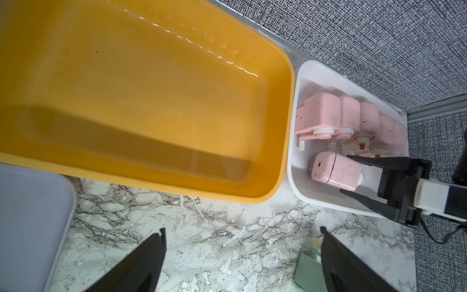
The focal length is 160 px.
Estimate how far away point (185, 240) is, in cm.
24.8
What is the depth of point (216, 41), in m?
0.264
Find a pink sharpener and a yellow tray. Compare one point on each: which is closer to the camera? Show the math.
Pink sharpener: at (336, 170), depth ~ 29.9 cm
Yellow tray: at (146, 96), depth ~ 24.7 cm
Compare the depths: 24.7 < 29.9
Closer: yellow tray
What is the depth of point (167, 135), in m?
0.253
